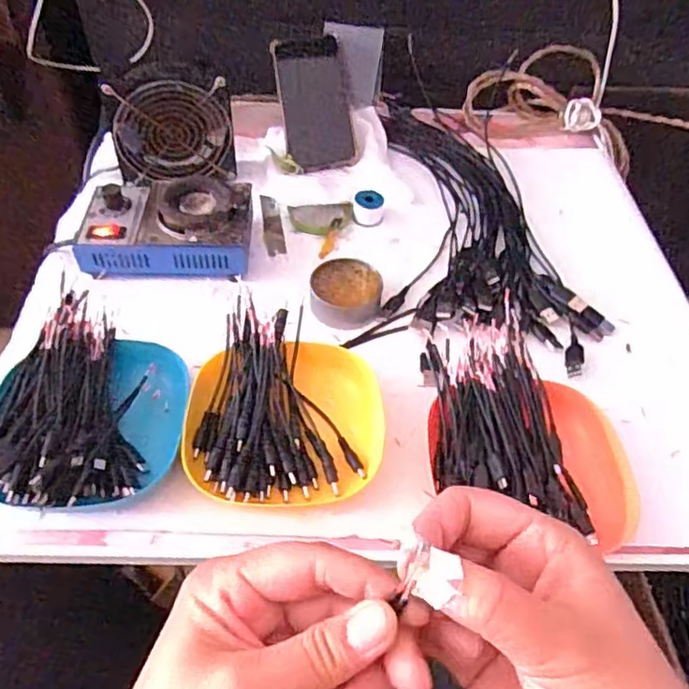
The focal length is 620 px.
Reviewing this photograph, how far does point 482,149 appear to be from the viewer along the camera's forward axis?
72.4 cm

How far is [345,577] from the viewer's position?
22.7cm

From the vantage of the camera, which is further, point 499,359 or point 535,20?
point 535,20

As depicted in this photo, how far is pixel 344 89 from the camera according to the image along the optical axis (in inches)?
28.85

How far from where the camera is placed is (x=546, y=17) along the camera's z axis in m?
0.71

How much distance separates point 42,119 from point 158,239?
45.1 centimetres

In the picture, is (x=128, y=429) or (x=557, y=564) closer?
(x=557, y=564)

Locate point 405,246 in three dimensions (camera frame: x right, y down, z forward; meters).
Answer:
(0.061, -0.097, 0.613)

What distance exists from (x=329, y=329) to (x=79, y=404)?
0.21m

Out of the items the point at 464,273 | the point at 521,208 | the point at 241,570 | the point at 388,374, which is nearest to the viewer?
the point at 241,570

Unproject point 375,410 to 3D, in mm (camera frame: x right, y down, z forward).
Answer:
(23, 49, 463)

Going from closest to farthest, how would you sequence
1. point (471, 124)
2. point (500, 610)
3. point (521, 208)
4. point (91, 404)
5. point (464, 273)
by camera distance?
point (500, 610), point (91, 404), point (464, 273), point (521, 208), point (471, 124)

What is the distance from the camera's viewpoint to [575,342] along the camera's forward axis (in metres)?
0.53

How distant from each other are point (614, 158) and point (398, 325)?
41.4 cm

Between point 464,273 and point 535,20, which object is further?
point 535,20

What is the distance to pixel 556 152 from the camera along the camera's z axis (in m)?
0.72

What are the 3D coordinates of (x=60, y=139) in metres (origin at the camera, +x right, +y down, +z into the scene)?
(-0.401, -0.290, 0.874)

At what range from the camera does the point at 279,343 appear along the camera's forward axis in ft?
1.59

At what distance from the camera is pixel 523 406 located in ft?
1.50

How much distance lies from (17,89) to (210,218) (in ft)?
1.50

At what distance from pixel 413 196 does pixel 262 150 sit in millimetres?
183

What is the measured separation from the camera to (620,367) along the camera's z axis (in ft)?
1.72

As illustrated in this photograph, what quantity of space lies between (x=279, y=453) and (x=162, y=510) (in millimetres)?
86
